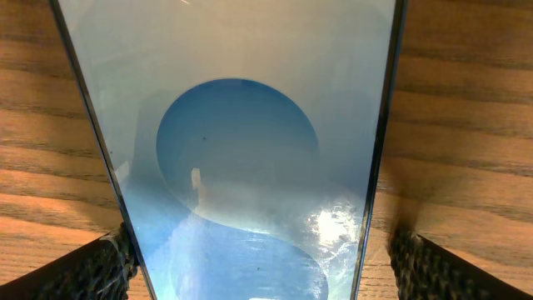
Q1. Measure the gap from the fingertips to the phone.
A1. I estimate 5.8 cm.

